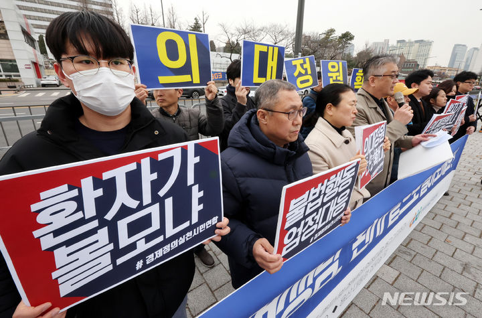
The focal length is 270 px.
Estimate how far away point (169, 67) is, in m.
1.12
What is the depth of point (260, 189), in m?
0.79
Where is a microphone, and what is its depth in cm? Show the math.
Position in the image: (400, 102)
Edge pixels: (397, 92), (410, 124)
Apparent span = √((410 − 397)² + (124 − 92)²) = 35 px
Actual span ≈ 18.0 cm
Depth = focal length × actual span ÷ apparent span = 270 × 18.0 ÷ 35 = 138.9 cm
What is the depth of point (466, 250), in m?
1.54
